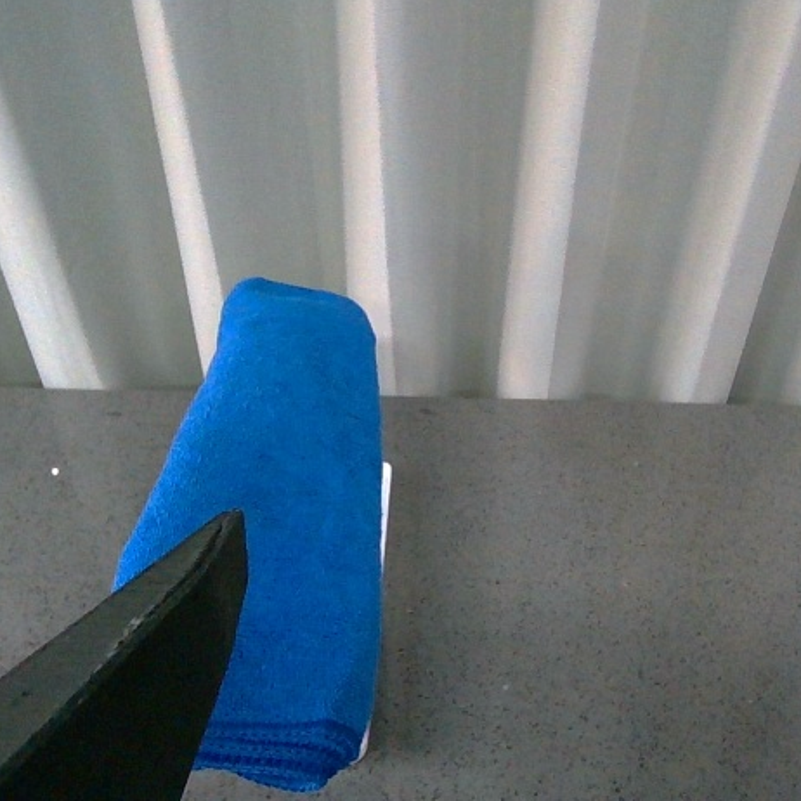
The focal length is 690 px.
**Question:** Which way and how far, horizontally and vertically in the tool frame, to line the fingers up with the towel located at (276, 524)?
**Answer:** left 8.8 centimeters / down 13.1 centimeters

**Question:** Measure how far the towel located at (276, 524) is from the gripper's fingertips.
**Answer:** ~22.2 centimeters

